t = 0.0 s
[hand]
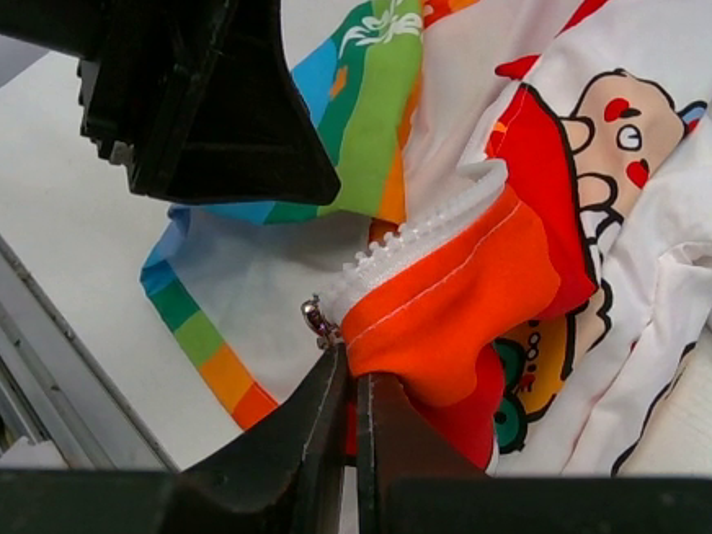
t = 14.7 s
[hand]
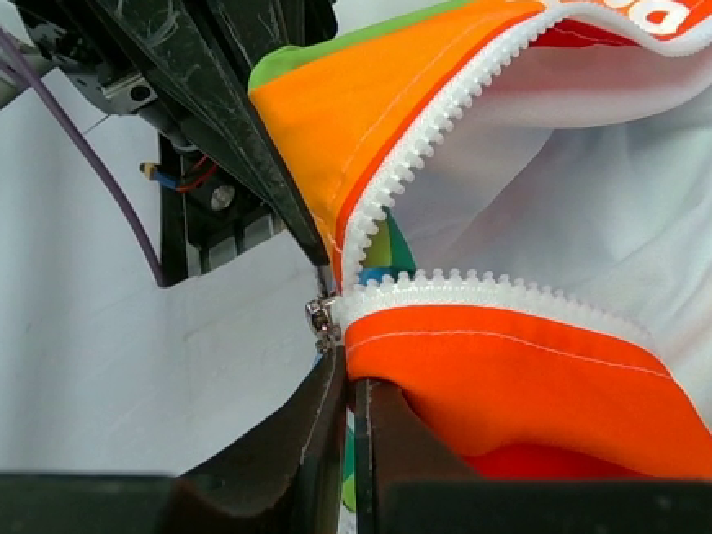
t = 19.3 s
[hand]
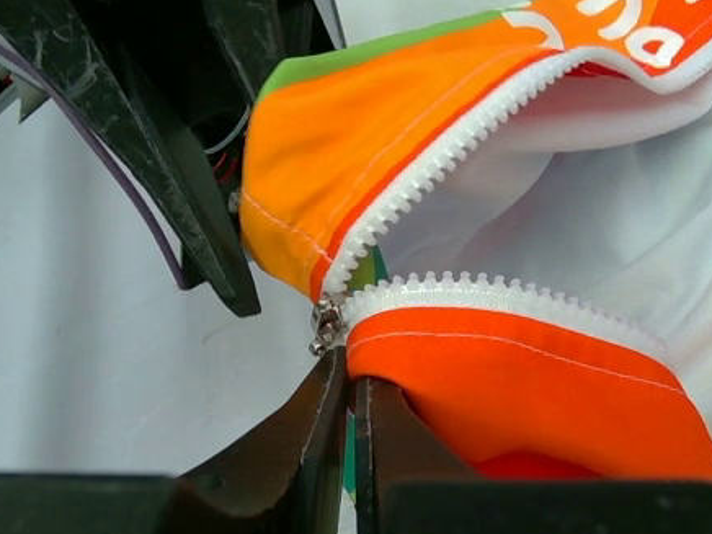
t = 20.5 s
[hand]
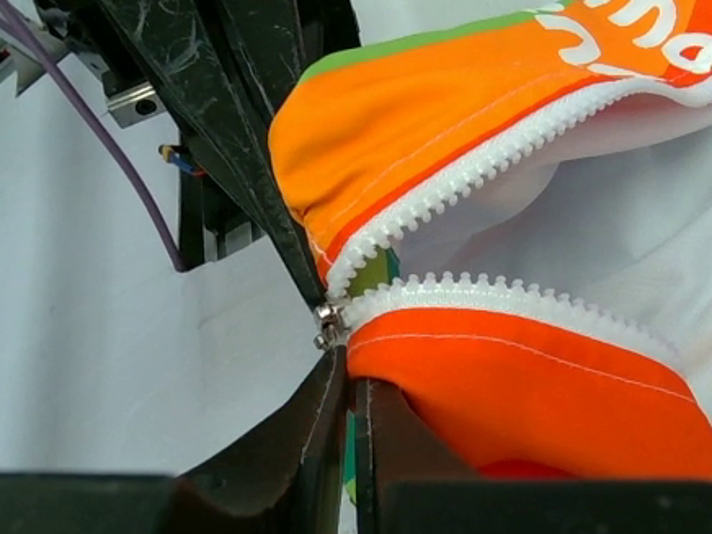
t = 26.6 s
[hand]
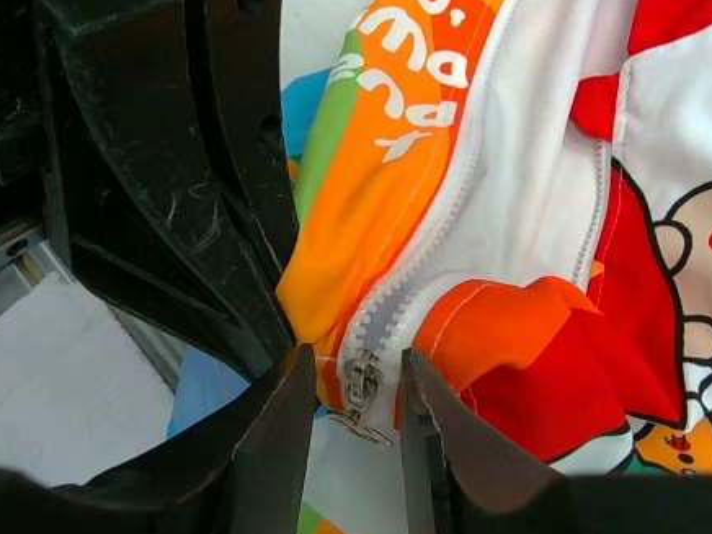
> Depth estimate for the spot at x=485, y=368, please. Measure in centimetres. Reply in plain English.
The camera sees the spot at x=485, y=368 at a depth of 15.2 centimeters.
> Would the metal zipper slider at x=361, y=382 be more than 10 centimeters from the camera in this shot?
yes
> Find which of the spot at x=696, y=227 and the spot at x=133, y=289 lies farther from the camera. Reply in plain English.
As for the spot at x=696, y=227 and the spot at x=133, y=289, the farther away is the spot at x=696, y=227.
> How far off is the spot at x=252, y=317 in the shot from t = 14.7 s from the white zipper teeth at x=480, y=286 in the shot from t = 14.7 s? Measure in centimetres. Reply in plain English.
The segment joining the white zipper teeth at x=480, y=286 in the shot from t = 14.7 s and the spot at x=252, y=317 in the shot from t = 14.7 s has a length of 26.4 centimeters.
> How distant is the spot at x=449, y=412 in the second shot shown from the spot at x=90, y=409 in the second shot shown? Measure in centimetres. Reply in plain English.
Taking depth into account, the spot at x=90, y=409 in the second shot shown and the spot at x=449, y=412 in the second shot shown are 36.7 centimeters apart.
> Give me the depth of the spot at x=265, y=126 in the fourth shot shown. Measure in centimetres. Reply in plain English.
Measured from the camera, the spot at x=265, y=126 in the fourth shot shown is 15.4 centimeters away.
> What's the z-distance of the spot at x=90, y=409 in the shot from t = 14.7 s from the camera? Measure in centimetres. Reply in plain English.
The range from the camera to the spot at x=90, y=409 in the shot from t = 14.7 s is 42.6 centimeters.
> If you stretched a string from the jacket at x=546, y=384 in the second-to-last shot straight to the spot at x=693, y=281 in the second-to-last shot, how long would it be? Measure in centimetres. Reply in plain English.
As the crow flies, the jacket at x=546, y=384 in the second-to-last shot to the spot at x=693, y=281 in the second-to-last shot is 13.3 centimeters.
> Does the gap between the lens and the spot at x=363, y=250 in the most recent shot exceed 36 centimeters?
no
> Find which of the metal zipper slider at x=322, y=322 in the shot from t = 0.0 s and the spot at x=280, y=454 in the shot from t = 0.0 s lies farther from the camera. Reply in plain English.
Checking the metal zipper slider at x=322, y=322 in the shot from t = 0.0 s against the spot at x=280, y=454 in the shot from t = 0.0 s, the farther from the camera turns out to be the metal zipper slider at x=322, y=322 in the shot from t = 0.0 s.
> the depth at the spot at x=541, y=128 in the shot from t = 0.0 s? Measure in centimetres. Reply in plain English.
The estimated depth of the spot at x=541, y=128 in the shot from t = 0.0 s from the camera is 28.3 centimeters.
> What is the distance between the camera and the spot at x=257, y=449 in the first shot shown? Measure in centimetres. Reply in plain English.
In camera coordinates, the spot at x=257, y=449 in the first shot shown has a depth of 8.6 centimeters.
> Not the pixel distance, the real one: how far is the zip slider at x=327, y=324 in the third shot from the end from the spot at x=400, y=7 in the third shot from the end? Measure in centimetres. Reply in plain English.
The 3D distance between the zip slider at x=327, y=324 in the third shot from the end and the spot at x=400, y=7 in the third shot from the end comes to 33.9 centimeters.
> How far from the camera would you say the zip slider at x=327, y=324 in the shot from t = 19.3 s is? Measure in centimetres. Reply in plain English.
Measured from the camera, the zip slider at x=327, y=324 in the shot from t = 19.3 s is 14.5 centimeters away.
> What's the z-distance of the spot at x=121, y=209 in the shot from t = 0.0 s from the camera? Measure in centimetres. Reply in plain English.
The camera sees the spot at x=121, y=209 in the shot from t = 0.0 s at a depth of 46.5 centimeters.
